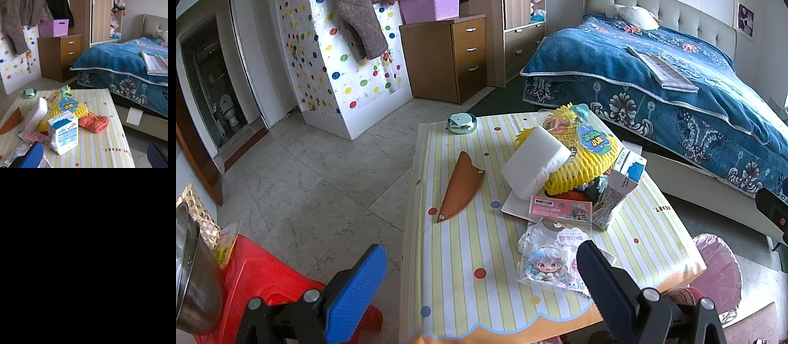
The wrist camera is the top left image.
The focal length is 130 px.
The spot at pixel (x=6, y=56) sits 4.4 ft from the camera.
Of the spot at pixel (x=73, y=128) and the spot at pixel (x=12, y=79), the one nearer the lens is the spot at pixel (x=73, y=128).
The real-world distance between the spot at pixel (x=12, y=79) and the milk carton located at (x=63, y=134) is approximately 4.9 ft.
The distance of the spot at pixel (x=116, y=3) from the spot at pixel (x=145, y=50) is about 5.5 ft.
Comparing how far the milk carton located at (x=63, y=134) and the spot at pixel (x=116, y=3) are from the camera, the nearer is the milk carton located at (x=63, y=134).
The spot at pixel (x=48, y=85) sits 5.4 ft from the camera.
The spot at pixel (x=28, y=5) has a depth from the camera of 4.1 ft.
